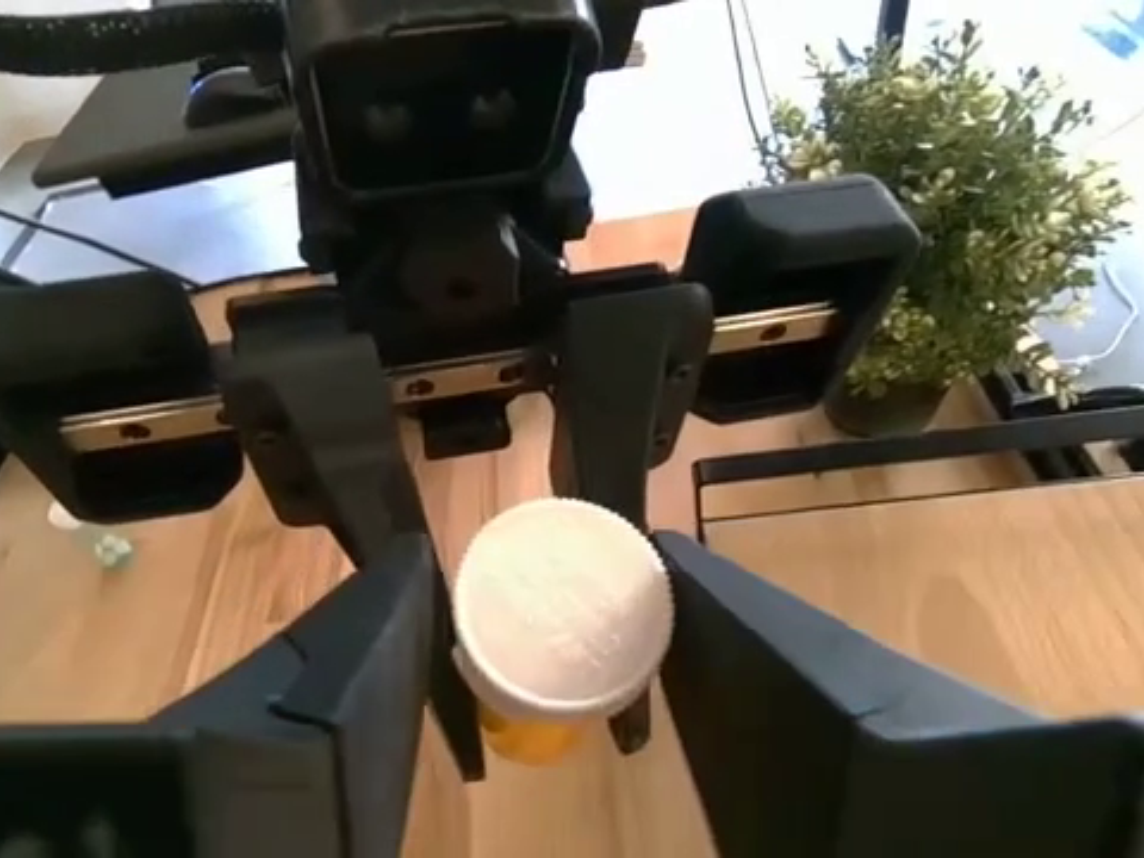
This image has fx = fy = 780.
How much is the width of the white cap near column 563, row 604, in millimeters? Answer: around 25 mm
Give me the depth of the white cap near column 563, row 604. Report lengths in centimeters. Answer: around 9 cm
